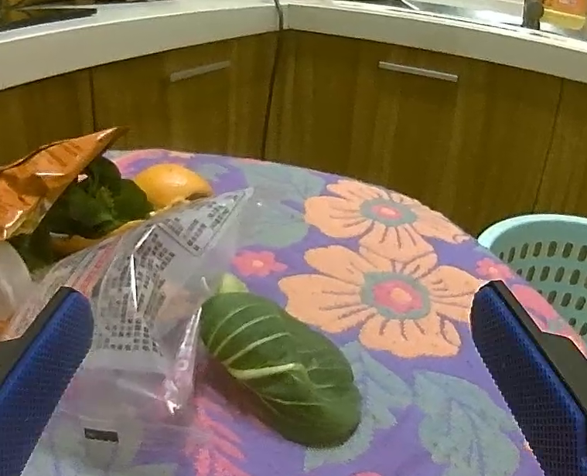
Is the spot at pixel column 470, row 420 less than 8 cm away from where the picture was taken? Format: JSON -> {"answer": false}
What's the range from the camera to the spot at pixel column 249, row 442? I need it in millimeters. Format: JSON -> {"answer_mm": 187}
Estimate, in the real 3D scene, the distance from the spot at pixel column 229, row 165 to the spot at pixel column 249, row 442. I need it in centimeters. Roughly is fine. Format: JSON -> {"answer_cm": 27}
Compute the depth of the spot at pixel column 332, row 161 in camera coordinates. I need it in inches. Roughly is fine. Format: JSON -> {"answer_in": 37}
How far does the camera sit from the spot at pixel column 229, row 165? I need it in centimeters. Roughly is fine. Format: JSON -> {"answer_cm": 40}
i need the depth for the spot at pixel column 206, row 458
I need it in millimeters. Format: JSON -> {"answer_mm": 179}
